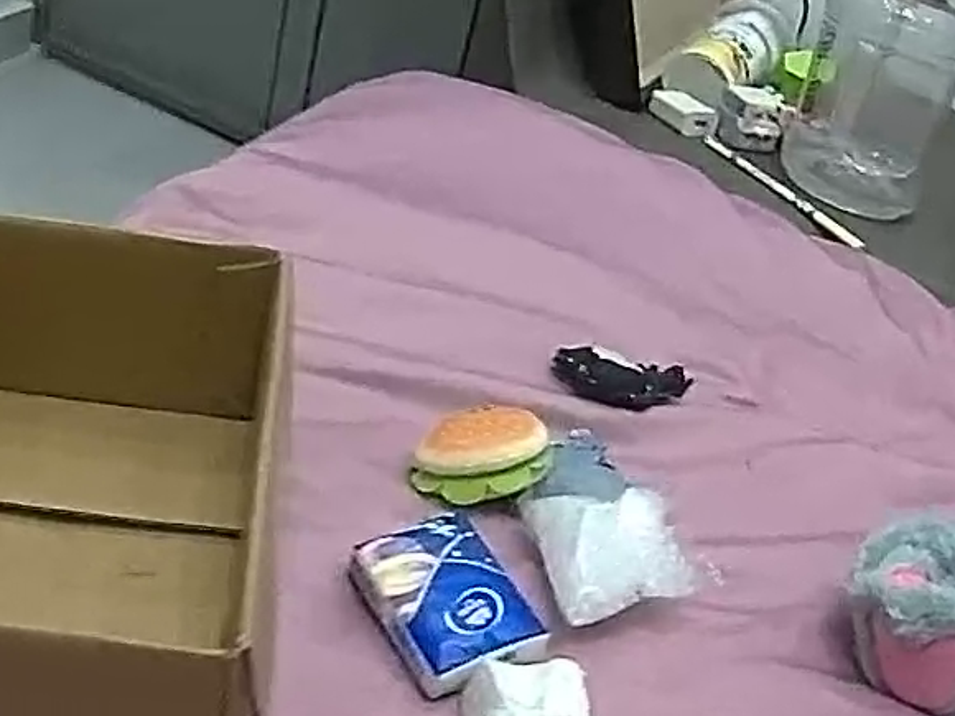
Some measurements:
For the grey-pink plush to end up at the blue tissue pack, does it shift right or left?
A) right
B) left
B) left
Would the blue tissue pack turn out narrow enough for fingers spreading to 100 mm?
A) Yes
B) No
A) Yes
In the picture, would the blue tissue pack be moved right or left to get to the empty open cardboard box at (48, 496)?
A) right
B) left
B) left
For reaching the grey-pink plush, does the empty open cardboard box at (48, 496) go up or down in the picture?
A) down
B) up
A) down
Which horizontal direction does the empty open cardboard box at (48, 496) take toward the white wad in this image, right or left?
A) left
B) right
B) right
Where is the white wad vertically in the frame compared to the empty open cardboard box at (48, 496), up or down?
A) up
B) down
B) down
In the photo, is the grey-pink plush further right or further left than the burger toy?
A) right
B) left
A) right
